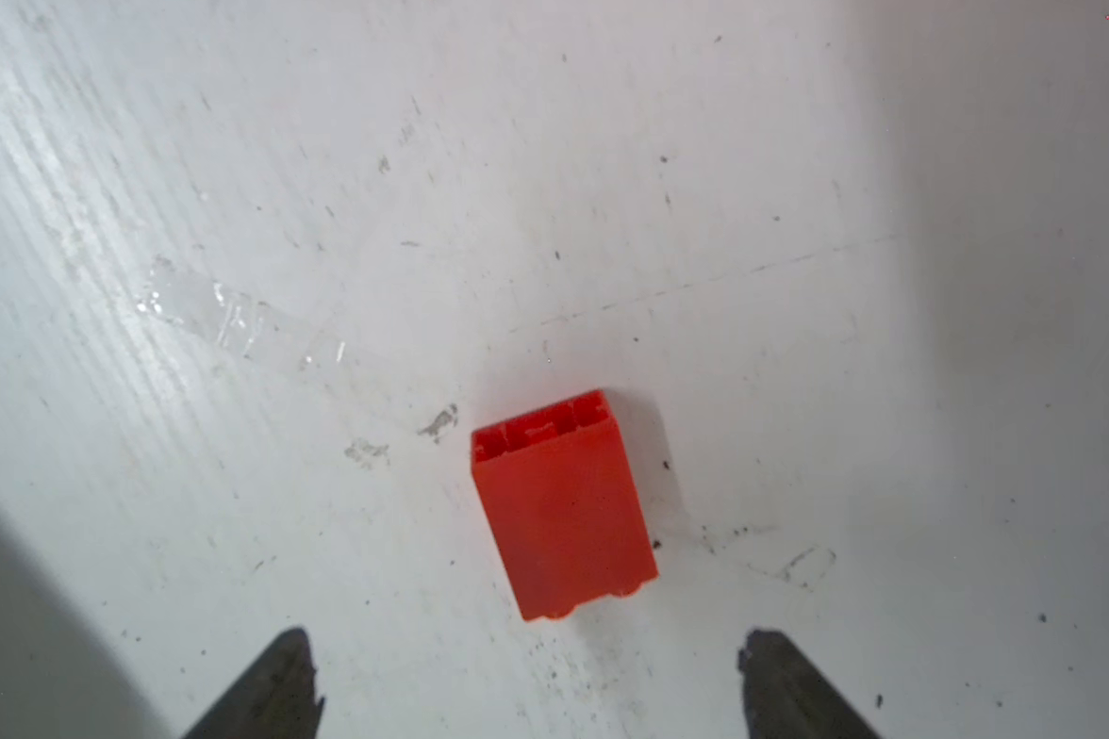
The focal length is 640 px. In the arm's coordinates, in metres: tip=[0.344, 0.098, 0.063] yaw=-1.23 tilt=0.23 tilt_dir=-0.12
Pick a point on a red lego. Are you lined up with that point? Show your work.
Red lego: pixel (553, 473)
Spot straight below the gripper: (495, 510)
Error right in the image ~ 0.012 m
Error up in the image ~ 0.006 m
Image right, in the arm's axes = (cos(yaw), sin(yaw)) = (cos(-1.23), sin(-1.23)) = (0.334, -0.942)
Image up, in the arm's axes = (-sin(yaw), cos(yaw)) = (0.942, 0.334)
Move = error right * image right + error up * image up = 0.012 * (0.334, -0.942) + 0.006 * (0.942, 0.334) = (0.010, -0.009) m
Target = tip + move = (0.344, 0.098) + (0.010, -0.009) = (0.354, 0.089) m
Length of the move = sqrt(0.010**2 + (-0.009)**2) = 0.013 m
Lined up (within 0.02 m)? 0.013 < 0.02, so yes
